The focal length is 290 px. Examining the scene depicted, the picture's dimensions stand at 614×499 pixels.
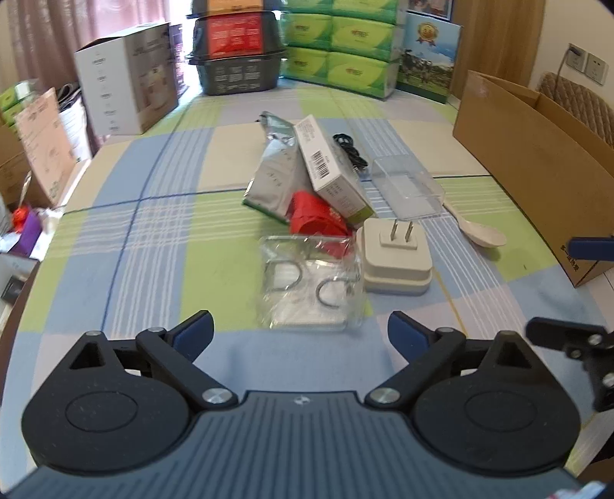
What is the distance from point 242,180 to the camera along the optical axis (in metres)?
0.322

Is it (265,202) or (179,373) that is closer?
(179,373)

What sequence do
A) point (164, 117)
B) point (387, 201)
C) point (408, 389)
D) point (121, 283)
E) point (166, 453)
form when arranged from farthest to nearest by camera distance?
point (164, 117) > point (387, 201) > point (121, 283) > point (408, 389) > point (166, 453)

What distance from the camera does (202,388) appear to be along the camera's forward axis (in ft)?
0.204

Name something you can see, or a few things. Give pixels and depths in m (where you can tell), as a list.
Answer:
- plug adapter [397, 257]: 0.212 m
- clear hook packet [311, 282]

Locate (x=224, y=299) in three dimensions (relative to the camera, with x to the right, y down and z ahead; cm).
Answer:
(-6.1, 4.3, 21.7)

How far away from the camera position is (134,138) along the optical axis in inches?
15.87

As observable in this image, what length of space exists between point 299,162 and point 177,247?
141 millimetres

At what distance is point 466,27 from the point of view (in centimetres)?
54.1

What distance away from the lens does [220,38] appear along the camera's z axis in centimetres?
42.4

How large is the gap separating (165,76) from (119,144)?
154mm

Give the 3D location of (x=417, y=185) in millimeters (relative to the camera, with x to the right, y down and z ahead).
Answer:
(139, -70, 319)

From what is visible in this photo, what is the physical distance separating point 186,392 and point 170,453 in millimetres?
22

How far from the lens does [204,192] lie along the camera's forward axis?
30.7 centimetres

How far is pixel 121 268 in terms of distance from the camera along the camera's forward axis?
231 mm

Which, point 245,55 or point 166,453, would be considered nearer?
point 166,453

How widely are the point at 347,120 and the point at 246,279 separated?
34.0cm

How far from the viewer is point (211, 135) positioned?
399 millimetres
